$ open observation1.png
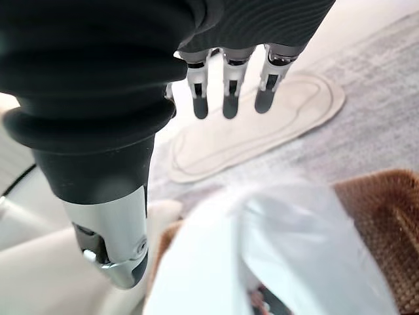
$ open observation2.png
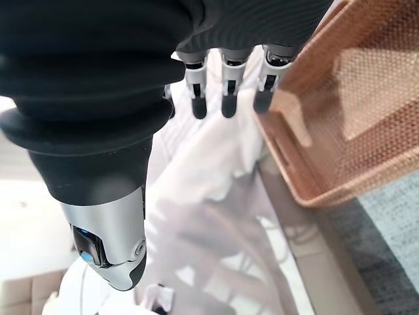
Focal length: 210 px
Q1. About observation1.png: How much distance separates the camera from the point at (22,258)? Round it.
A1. It's 29 cm away.

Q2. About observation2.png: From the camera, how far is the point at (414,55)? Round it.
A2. Around 36 cm.

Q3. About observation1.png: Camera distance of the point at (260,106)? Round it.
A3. 17 cm or so.

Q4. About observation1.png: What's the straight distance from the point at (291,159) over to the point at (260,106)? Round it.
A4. My estimate is 53 cm.

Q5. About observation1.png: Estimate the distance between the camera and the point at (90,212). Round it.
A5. The depth is 6 cm.

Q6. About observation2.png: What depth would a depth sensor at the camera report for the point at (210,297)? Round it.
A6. It's roughly 35 cm from the lens.

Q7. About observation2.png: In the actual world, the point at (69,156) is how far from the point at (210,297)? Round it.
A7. Straight line: 38 cm.

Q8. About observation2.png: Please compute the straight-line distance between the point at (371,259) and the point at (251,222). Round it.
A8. It's about 31 cm.

